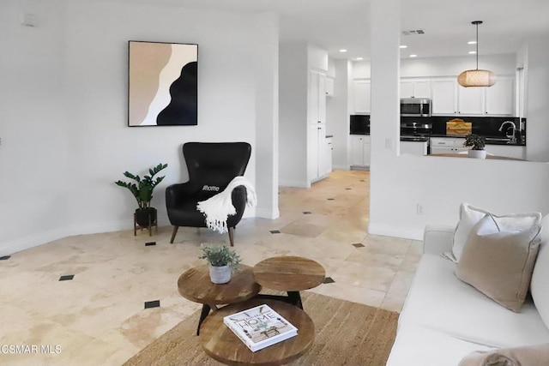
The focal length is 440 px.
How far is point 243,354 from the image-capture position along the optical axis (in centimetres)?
173

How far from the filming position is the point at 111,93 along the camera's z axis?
4926mm

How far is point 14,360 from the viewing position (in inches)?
93.0

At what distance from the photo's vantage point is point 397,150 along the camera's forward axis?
4.69 meters

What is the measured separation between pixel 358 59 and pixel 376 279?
715 centimetres

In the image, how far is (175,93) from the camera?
5.15m

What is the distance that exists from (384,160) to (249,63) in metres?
2.11

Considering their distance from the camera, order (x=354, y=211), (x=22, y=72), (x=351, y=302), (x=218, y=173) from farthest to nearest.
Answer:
(x=354, y=211) > (x=218, y=173) > (x=22, y=72) > (x=351, y=302)

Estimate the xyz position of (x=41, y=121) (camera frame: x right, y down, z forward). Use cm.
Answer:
(-238, -63, 450)

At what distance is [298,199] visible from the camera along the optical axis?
6.90 metres

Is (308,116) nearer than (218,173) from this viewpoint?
No

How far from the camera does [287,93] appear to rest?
7.93 m

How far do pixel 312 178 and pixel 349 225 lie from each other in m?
3.04

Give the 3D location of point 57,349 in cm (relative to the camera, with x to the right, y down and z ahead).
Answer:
(-122, 94, 247)

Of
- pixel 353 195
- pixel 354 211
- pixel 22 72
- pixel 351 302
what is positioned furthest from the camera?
pixel 353 195

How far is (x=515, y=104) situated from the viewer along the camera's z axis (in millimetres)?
8453

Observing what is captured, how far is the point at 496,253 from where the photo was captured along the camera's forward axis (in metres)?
2.11

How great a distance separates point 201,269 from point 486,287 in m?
1.53

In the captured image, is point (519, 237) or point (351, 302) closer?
point (519, 237)

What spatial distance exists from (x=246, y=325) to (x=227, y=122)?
3865mm

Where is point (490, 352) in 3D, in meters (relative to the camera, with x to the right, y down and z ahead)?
(0.59, 0.47, 1.21)

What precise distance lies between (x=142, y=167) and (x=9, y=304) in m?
2.36

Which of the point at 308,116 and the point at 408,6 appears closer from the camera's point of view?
the point at 408,6
